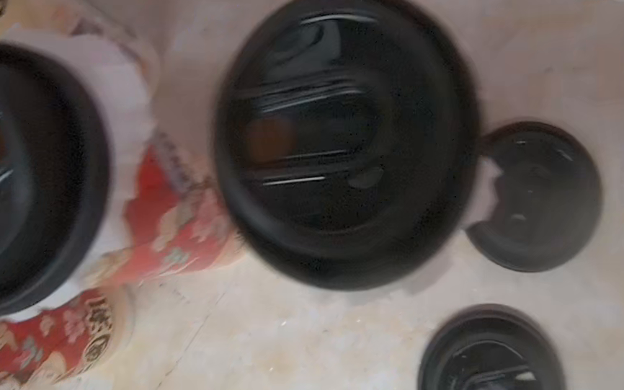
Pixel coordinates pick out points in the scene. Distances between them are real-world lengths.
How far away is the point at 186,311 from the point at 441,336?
0.177m

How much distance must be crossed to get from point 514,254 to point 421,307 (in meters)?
0.068

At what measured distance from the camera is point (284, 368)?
330mm

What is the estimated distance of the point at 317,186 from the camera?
0.142m

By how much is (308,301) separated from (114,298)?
0.430 feet

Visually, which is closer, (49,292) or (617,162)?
(49,292)

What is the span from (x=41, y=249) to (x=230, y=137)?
0.260 feet

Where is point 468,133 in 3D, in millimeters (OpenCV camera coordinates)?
(46, -17, 136)

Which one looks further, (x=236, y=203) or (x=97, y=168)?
(x=97, y=168)

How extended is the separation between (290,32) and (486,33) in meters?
0.217

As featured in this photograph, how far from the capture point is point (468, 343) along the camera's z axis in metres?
0.279

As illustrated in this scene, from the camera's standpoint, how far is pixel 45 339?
0.958ft

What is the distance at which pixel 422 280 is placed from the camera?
0.309m

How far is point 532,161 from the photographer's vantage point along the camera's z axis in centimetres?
28.2

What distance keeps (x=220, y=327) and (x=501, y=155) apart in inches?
8.57

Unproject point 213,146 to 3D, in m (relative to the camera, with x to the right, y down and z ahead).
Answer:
(-0.027, -0.013, 0.148)

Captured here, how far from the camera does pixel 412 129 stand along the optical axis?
135 millimetres

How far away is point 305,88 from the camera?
0.148 metres

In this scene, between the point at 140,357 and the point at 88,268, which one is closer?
the point at 88,268

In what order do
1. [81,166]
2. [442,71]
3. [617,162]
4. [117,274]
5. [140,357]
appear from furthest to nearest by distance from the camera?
[140,357] > [617,162] > [117,274] > [81,166] > [442,71]

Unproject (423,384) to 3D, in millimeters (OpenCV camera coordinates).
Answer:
(71, 110, 293)

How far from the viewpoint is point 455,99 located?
0.135m

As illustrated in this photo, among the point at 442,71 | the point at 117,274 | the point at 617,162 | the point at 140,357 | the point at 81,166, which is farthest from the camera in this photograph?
the point at 140,357
